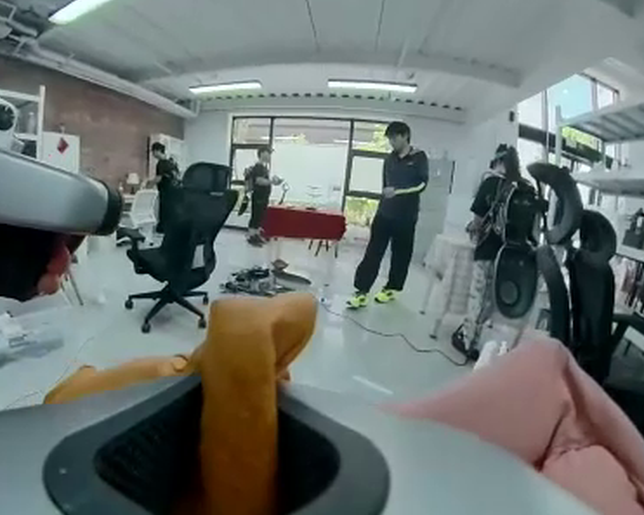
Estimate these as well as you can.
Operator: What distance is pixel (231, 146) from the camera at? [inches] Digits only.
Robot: 194.2
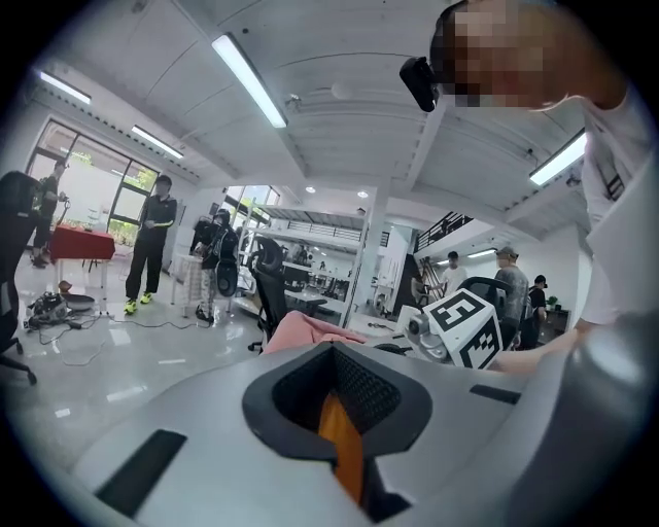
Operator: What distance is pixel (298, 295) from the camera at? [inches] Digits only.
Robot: 83.5
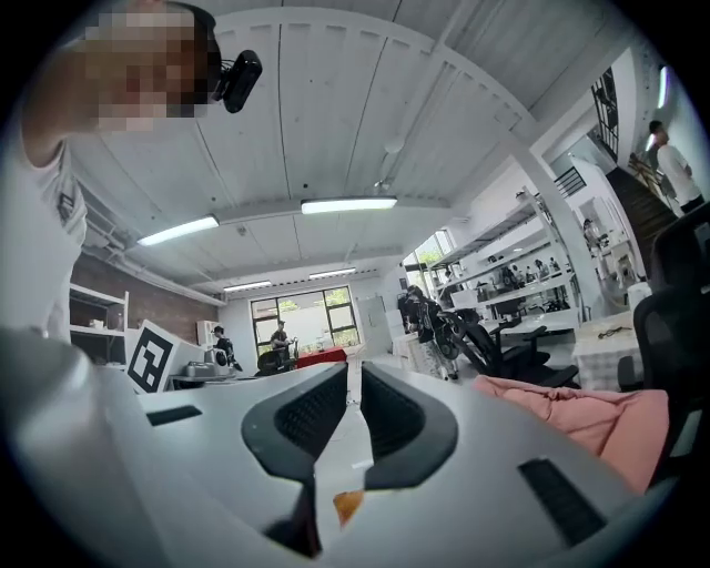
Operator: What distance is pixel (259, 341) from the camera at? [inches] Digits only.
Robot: 173.8
